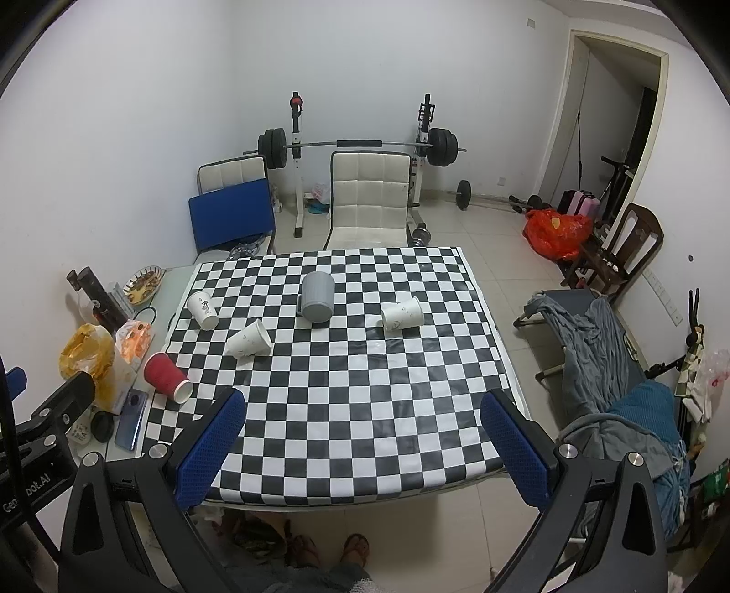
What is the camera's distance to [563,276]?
79.39 inches

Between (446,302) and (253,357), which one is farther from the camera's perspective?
(446,302)

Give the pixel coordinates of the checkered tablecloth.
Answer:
(347, 402)

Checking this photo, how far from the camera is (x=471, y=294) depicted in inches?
31.03

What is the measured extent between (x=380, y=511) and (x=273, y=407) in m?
0.818

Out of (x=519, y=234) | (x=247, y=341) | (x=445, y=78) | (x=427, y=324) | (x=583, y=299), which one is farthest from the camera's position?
(x=519, y=234)

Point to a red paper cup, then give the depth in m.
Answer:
(167, 377), 0.508 m

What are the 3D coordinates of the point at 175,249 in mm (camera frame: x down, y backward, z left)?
(-295, -1125, 911)

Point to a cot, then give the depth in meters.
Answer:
(572,299), 1.453 meters

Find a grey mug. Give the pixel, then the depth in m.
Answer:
(317, 295), 0.663 m

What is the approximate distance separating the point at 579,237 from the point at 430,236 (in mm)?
1374

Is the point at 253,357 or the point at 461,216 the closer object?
the point at 253,357

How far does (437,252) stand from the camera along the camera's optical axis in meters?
0.912

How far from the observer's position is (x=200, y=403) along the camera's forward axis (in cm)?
54.6

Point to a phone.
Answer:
[130,422]

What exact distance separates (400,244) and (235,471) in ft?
4.188

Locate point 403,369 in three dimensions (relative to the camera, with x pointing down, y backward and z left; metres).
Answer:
(0.136, -0.629, -0.092)

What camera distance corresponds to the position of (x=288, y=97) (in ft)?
5.780

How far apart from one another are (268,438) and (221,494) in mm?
166

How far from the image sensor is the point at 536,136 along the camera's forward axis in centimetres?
213.3

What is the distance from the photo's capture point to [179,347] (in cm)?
63.7

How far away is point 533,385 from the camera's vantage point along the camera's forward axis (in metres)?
1.364
